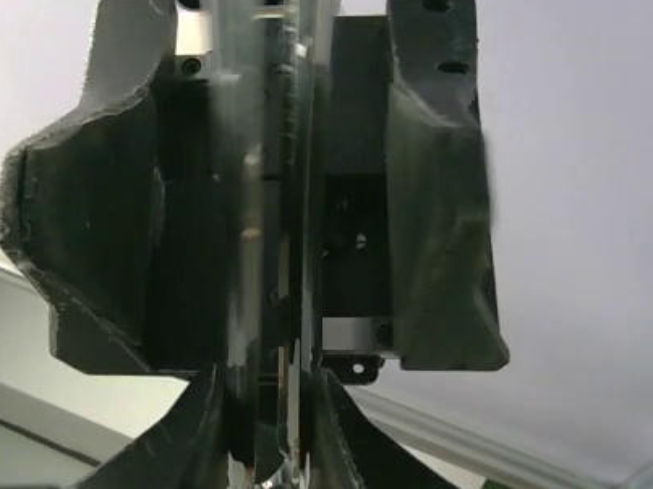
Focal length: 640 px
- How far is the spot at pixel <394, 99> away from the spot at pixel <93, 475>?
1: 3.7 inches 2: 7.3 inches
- 1
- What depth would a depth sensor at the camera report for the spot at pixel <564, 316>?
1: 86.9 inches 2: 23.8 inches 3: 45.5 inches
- 2
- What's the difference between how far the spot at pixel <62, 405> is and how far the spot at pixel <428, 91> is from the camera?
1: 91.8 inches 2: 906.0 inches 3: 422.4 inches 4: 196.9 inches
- 1
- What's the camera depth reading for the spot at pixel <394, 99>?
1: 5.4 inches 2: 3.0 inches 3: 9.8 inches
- 1
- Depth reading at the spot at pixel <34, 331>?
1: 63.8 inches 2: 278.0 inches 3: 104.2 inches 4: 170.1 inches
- 3
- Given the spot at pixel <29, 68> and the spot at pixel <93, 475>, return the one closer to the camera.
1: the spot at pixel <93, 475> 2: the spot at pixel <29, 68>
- 1
